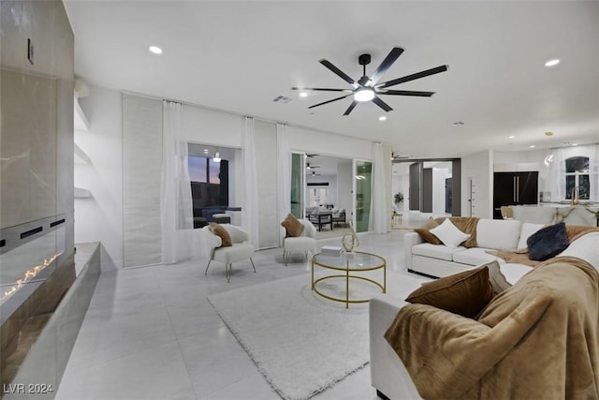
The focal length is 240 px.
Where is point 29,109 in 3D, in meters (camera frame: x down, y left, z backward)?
(-0.51, 1.52, -1.35)

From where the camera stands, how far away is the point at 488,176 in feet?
29.7

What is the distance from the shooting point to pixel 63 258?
1.98 m

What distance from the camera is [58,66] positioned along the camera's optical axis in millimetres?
1850

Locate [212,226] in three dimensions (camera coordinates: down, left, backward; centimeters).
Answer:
(40, 133, -366)

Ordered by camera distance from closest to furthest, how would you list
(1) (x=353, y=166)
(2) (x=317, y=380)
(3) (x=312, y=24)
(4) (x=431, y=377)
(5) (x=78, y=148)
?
(4) (x=431, y=377) < (2) (x=317, y=380) < (3) (x=312, y=24) < (5) (x=78, y=148) < (1) (x=353, y=166)

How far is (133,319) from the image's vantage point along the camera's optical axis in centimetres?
235

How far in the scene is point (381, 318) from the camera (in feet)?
4.53

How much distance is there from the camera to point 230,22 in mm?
2367

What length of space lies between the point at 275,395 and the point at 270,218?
409 cm

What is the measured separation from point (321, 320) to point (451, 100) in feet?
14.1

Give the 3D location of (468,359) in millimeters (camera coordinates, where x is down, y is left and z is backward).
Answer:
(614, -652, -921)

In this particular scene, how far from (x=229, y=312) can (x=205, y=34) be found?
295 cm

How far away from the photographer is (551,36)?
2547 millimetres

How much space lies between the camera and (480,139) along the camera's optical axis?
281 inches

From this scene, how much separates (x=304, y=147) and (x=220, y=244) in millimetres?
3596

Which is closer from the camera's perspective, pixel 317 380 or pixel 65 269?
pixel 317 380

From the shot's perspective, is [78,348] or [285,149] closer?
[78,348]

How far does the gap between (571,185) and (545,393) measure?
37.0ft

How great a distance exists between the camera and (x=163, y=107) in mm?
4246

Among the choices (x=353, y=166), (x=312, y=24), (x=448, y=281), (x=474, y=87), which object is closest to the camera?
(x=448, y=281)

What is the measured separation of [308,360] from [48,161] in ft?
7.59

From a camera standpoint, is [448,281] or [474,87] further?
[474,87]
